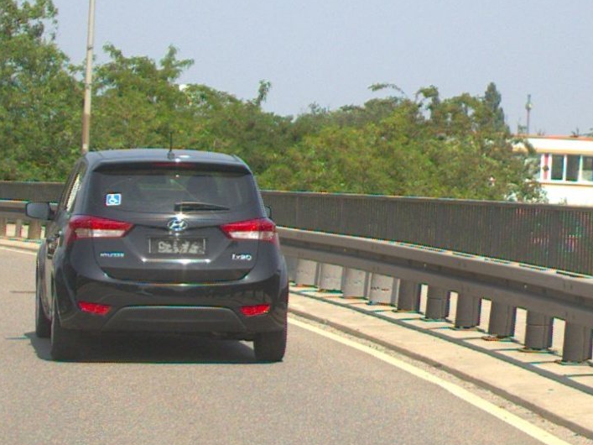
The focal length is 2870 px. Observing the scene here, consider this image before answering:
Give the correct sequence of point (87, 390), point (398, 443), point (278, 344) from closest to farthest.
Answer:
point (398, 443), point (87, 390), point (278, 344)

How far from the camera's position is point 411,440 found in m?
16.0

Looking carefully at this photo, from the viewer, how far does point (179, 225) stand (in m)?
20.6

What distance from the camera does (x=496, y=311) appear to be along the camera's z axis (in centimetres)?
2418

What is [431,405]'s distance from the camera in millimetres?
18123

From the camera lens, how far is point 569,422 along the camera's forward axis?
17.0m

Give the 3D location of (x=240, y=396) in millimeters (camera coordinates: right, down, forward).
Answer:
(-360, 1109, 18486)

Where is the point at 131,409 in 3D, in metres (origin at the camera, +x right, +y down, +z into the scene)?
(-1.01, 1.13, 17.51)

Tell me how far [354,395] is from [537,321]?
4.30 metres

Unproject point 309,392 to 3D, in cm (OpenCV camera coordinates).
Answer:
(8, 112, 1913)

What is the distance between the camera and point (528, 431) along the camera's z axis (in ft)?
54.0

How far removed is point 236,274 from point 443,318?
18.0 feet

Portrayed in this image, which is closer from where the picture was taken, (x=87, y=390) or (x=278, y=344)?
(x=87, y=390)

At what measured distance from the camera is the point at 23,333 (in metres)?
24.6

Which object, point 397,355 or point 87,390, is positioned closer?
point 87,390

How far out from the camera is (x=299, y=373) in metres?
20.8

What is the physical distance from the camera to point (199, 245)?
2065 cm

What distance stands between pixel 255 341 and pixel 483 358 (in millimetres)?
1739

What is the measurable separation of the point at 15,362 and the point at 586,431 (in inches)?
245

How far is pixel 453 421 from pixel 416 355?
216 inches

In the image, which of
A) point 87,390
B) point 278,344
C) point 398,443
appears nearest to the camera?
point 398,443

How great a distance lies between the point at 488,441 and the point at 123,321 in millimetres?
5095

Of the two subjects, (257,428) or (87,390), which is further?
(87,390)
